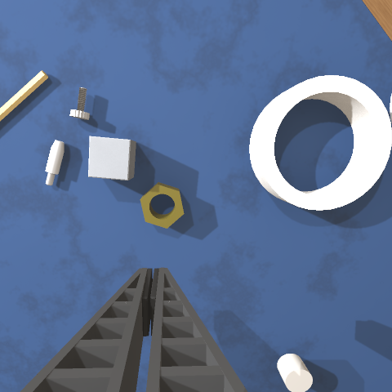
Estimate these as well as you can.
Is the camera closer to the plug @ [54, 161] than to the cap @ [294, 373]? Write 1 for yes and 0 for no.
1

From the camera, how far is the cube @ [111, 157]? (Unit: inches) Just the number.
7.2

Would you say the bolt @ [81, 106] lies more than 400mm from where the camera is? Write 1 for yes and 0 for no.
0

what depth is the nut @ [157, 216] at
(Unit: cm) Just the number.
20.9

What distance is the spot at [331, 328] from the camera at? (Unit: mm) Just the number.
254

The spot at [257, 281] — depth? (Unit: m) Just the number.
0.240

